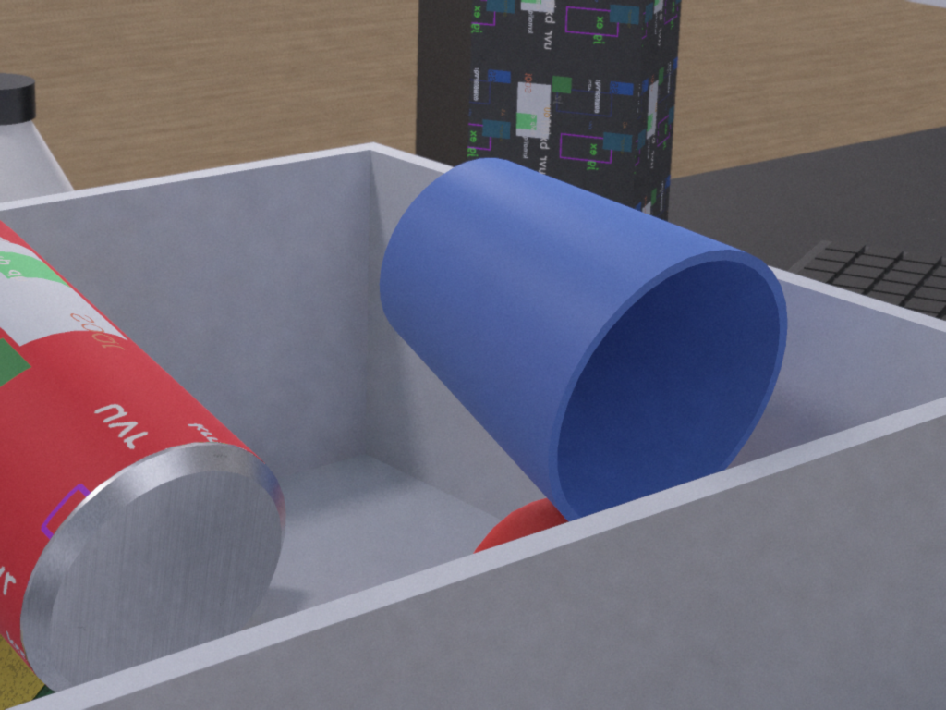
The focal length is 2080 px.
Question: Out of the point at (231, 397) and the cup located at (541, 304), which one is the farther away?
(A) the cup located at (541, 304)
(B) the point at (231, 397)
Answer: B

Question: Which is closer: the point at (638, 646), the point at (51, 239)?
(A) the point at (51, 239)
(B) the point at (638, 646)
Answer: B

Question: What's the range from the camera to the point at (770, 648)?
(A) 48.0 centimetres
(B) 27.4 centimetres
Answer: A

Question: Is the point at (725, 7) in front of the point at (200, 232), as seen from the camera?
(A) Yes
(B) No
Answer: B

